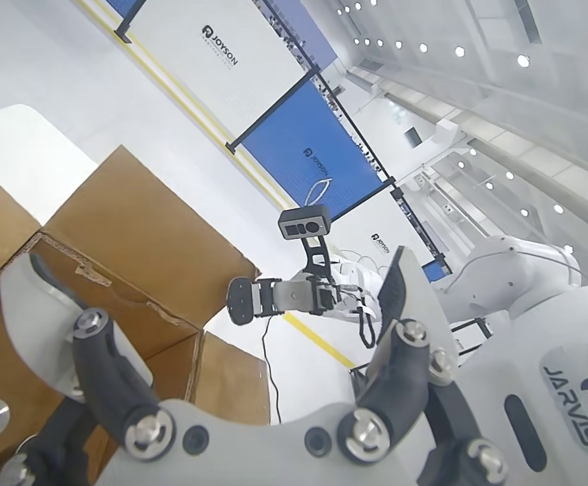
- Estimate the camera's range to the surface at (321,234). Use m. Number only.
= 0.392
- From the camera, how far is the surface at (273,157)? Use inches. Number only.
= 121.7
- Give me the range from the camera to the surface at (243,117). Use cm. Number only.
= 280.2
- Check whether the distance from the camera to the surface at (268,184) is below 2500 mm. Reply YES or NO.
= NO
